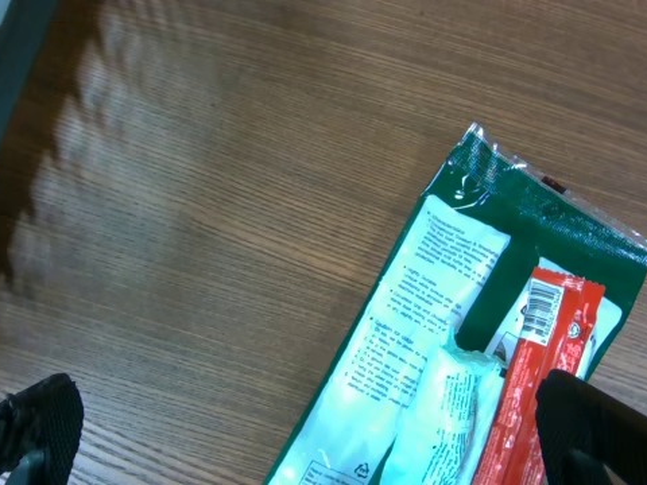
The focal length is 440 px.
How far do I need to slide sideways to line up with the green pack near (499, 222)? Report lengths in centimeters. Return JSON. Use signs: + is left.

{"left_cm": -10.9}

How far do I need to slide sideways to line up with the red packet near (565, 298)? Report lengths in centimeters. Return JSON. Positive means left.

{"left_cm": -12.9}

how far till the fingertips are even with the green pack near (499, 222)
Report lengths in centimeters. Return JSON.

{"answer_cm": 16.0}

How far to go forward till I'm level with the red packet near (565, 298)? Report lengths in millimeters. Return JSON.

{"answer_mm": 114}

